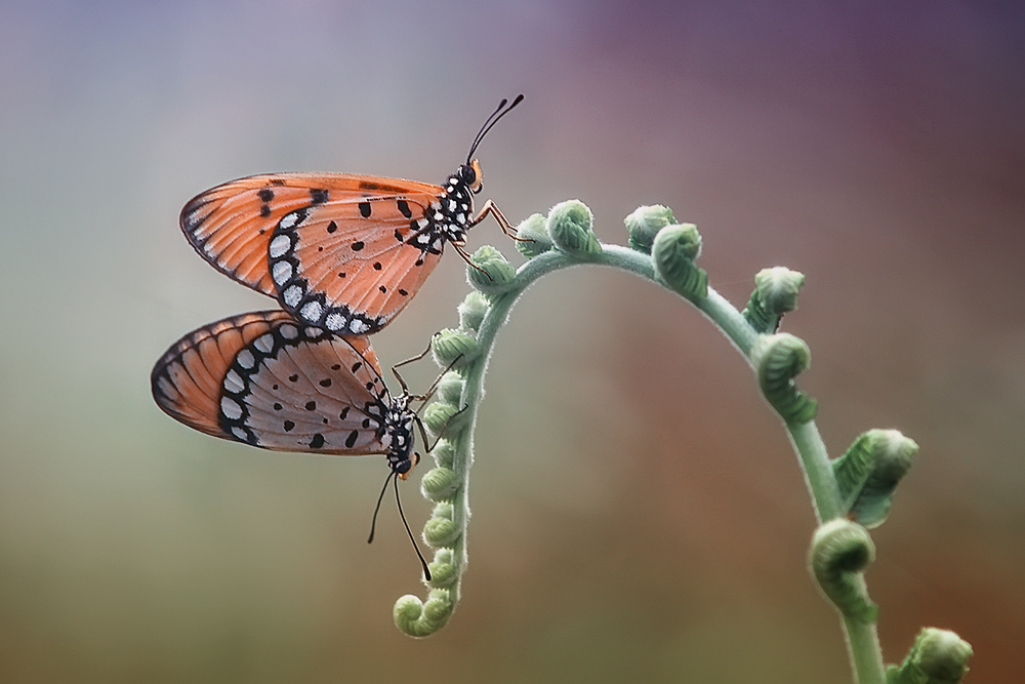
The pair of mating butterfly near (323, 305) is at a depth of 13.5 cm.
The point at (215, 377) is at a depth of 13.3 cm.
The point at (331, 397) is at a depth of 13.6 cm.
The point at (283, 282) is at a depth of 13.6 cm.
